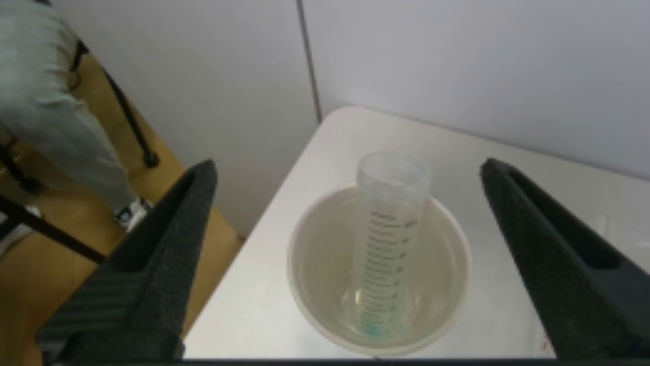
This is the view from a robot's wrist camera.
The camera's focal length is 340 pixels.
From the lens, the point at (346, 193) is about 19 centimeters away.
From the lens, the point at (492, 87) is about 26 centimeters away.
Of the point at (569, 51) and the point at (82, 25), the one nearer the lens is the point at (569, 51).
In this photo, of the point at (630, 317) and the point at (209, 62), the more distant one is the point at (209, 62).
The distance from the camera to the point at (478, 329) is 22 centimeters.
